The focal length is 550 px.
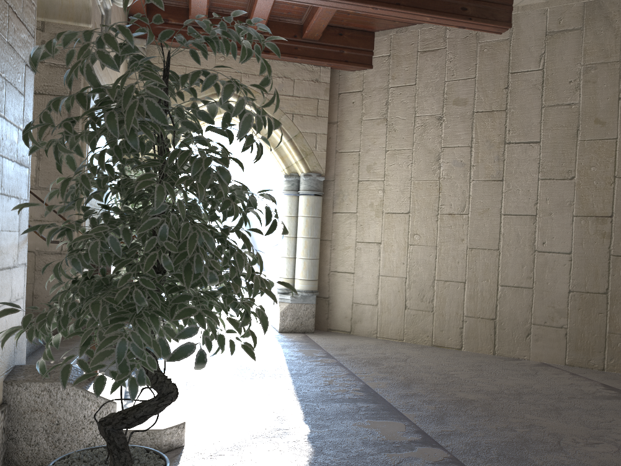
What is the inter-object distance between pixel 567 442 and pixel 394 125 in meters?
3.86

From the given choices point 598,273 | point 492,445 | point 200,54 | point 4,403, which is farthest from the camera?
point 200,54

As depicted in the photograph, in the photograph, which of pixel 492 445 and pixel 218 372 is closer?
pixel 492 445

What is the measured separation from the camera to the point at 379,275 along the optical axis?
5.94 metres

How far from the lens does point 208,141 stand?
1.77m

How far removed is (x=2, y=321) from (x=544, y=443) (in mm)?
2609

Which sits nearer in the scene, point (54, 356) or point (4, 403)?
point (4, 403)

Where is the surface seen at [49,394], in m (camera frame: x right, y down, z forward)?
(-1.02, 0.63, 2.12)

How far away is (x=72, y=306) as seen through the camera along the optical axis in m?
1.46

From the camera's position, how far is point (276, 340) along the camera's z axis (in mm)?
5443

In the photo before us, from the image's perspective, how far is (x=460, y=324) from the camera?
17.9 feet

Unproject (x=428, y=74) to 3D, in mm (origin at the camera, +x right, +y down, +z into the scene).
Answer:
(1225, -1631, 5758)

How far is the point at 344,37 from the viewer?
6.04m

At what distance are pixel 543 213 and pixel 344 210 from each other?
2105 millimetres

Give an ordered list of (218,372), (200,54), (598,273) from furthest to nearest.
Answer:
(200,54), (598,273), (218,372)

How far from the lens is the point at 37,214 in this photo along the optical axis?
358 cm

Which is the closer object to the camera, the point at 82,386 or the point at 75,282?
the point at 75,282

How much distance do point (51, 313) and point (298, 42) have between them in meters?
5.03

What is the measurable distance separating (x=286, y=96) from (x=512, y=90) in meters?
2.31

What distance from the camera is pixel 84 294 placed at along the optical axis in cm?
143

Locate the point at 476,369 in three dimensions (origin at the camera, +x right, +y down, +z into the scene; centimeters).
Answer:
(140, 115, 456)

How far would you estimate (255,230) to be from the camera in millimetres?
1529

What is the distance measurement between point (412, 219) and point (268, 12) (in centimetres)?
248
